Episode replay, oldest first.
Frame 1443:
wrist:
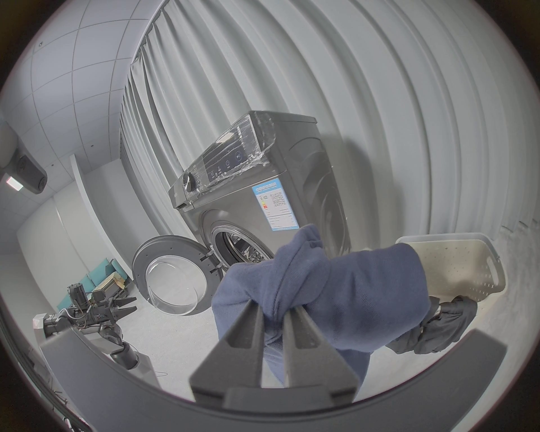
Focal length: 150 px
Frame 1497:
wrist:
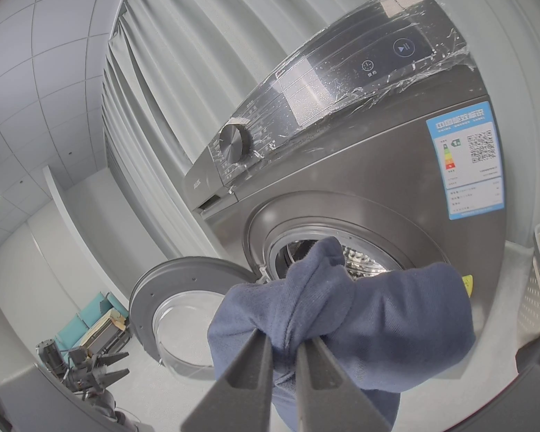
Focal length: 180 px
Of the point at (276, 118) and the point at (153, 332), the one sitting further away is the point at (153, 332).
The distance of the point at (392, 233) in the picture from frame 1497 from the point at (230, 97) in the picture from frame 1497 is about 919 millimeters.
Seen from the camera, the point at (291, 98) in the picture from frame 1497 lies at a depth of 183 millimeters.
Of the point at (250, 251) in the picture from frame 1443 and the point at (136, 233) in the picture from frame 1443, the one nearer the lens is the point at (250, 251) in the picture from frame 1443.
